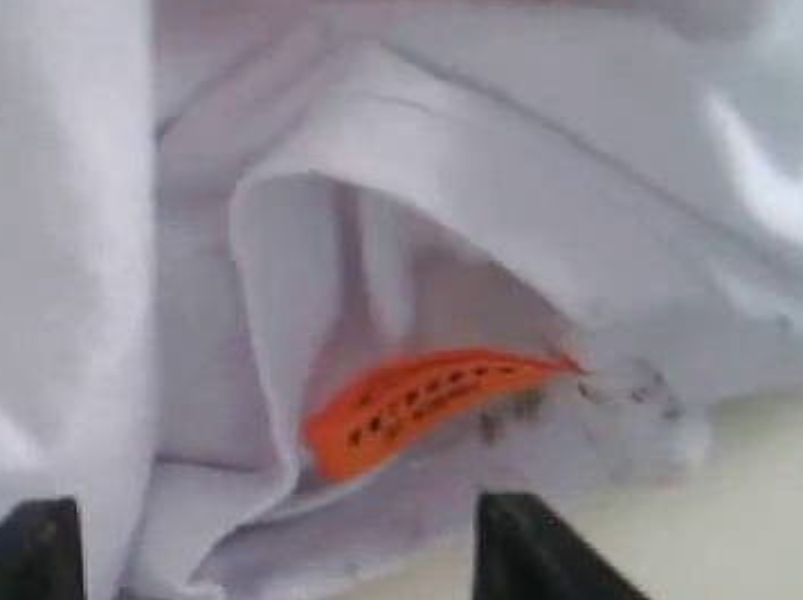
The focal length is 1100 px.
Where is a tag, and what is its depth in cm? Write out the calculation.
Position in the image: (430, 403)
Opposite edges: (309, 448), (515, 352)
Size in the image = sqrt((515 - 309)**2 + (448 - 352)**2) = 227 px
True size ~ 4.6 cm
Depth = focal length * true size / size in the image = 1100 * 4.6 / 227 = 22.3 cm
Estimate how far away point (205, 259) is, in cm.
23.7
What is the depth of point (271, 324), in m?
0.220
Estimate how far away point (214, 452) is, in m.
0.237
